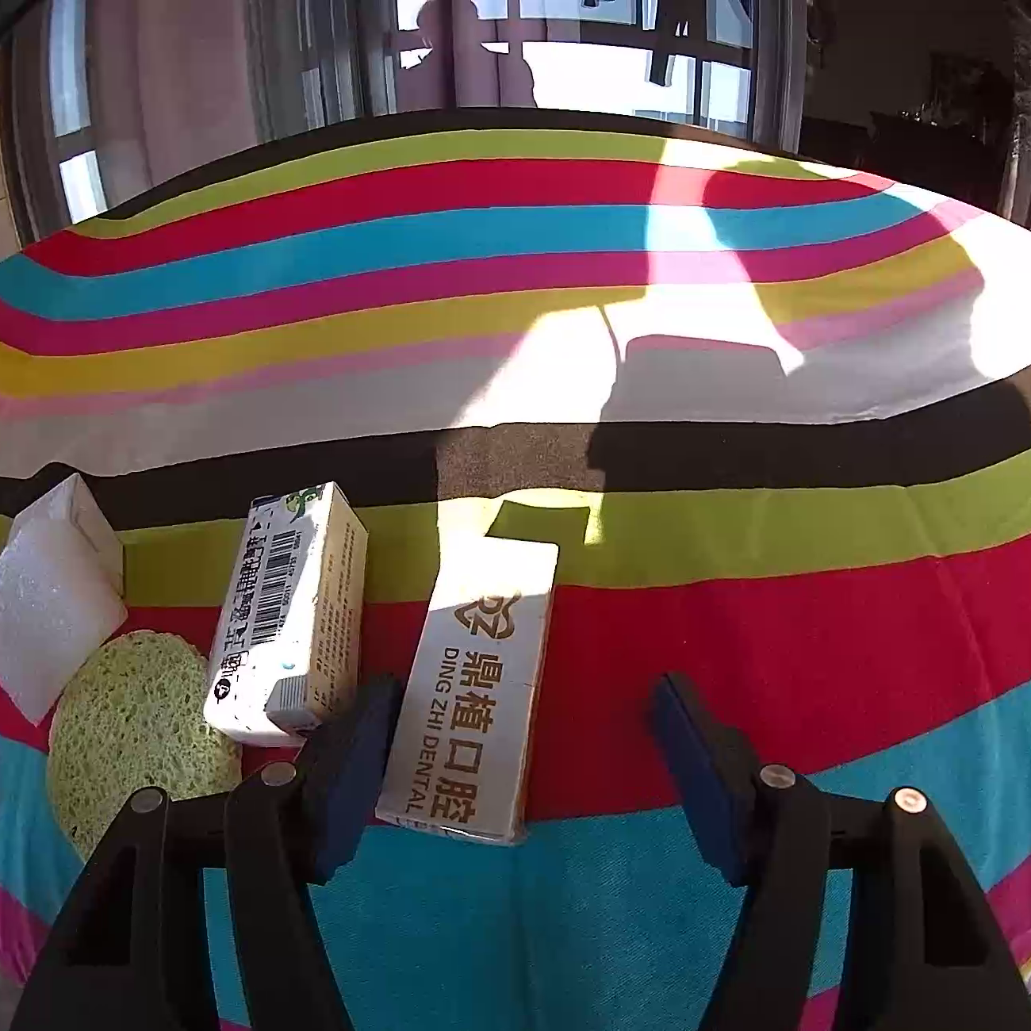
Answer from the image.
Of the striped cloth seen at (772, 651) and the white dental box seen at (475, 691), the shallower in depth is the white dental box.
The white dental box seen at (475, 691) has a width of 3.0 cm.
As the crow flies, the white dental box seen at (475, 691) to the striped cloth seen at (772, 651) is 8.7 cm.
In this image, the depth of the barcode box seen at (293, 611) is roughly 11.3 cm.
